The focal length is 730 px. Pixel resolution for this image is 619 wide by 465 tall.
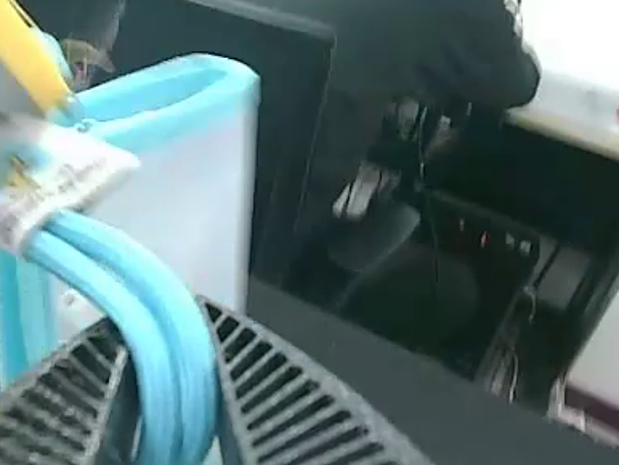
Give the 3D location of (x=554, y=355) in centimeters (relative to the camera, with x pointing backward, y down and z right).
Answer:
(-170.6, 26.7, 53.3)

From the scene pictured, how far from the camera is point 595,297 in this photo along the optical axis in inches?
63.92

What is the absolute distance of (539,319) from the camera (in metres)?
1.698

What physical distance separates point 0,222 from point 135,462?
51 millimetres

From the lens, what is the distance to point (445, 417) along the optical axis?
454mm

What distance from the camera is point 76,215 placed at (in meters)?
0.133

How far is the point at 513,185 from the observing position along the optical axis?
1.611m

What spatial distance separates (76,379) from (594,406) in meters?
1.916

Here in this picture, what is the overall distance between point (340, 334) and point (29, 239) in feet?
1.238

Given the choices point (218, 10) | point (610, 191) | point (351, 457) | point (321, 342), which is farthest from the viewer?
point (610, 191)

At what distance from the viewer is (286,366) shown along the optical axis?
0.110m

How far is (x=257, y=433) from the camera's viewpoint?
3.88 inches

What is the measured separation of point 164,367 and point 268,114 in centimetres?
63.5

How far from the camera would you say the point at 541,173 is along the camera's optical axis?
62.36 inches

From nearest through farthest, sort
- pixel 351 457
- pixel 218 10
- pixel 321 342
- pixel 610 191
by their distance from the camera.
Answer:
pixel 351 457 < pixel 321 342 < pixel 218 10 < pixel 610 191

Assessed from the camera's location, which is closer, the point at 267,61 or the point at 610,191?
the point at 267,61

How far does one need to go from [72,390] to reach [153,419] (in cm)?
1.6

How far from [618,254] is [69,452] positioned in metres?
1.626

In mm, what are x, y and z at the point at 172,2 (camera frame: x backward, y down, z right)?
(-712, -232, -137)

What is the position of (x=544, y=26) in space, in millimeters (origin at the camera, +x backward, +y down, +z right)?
(-1858, -512, 578)

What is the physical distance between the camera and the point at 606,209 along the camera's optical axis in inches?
61.67

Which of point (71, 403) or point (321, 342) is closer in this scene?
point (71, 403)

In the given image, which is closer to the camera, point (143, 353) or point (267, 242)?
point (143, 353)
